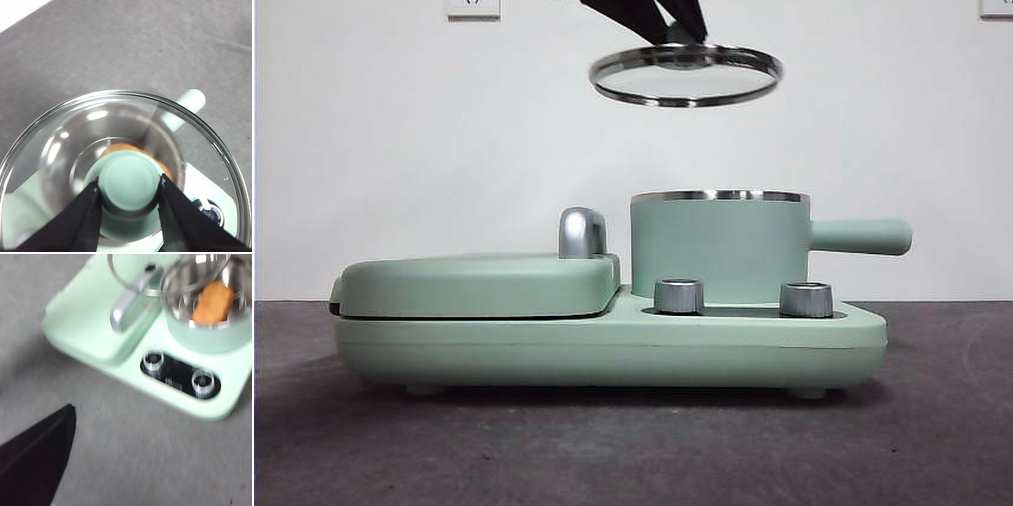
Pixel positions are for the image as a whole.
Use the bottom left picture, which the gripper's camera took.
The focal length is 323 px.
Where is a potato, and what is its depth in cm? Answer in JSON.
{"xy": [212, 302], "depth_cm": 46.4}
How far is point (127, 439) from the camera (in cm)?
51.4
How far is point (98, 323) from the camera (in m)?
0.538
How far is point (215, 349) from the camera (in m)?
0.494
